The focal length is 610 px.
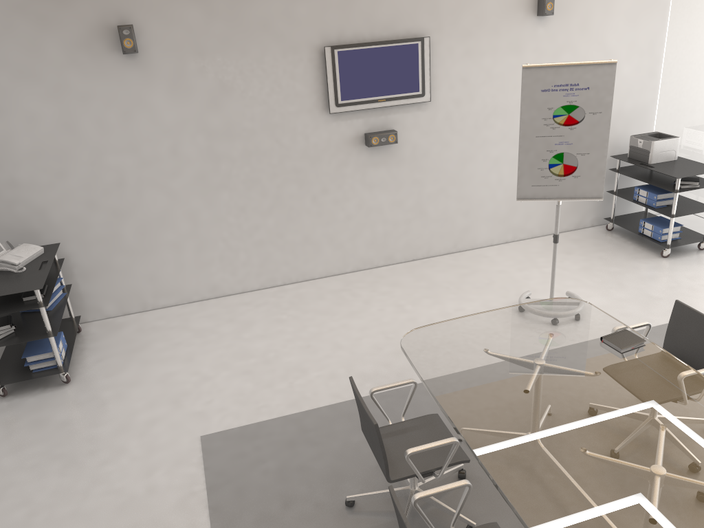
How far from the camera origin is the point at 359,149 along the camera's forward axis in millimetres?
5904

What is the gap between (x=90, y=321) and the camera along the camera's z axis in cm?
576

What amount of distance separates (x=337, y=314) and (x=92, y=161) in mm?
2508

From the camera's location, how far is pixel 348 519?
133 inches

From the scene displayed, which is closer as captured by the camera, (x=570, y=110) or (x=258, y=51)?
(x=570, y=110)

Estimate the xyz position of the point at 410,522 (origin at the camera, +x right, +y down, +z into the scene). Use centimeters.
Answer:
(32, 141, 333)

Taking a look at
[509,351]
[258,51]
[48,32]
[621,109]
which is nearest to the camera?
[509,351]

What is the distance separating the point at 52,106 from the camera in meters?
5.00

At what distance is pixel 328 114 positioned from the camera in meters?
5.69

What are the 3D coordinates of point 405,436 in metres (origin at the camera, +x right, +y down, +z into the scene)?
(0.29, 0.94, 3.34)

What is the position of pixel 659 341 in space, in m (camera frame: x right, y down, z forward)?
(2.42, 0.61, 4.79)

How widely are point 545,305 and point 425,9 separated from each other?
10.3ft

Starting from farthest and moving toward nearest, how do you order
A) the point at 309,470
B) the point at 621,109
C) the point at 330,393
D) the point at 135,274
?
the point at 621,109, the point at 135,274, the point at 330,393, the point at 309,470

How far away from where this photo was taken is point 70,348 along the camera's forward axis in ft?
16.5

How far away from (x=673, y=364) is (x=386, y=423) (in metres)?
1.79

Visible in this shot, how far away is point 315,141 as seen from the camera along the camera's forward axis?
575cm

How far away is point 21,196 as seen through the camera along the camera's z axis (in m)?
5.18

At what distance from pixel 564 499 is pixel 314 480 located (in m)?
1.64

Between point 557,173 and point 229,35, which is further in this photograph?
point 229,35

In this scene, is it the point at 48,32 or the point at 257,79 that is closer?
the point at 48,32

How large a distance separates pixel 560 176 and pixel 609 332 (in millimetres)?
1633

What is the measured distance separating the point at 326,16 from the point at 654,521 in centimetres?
459

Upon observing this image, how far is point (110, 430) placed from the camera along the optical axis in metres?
4.25
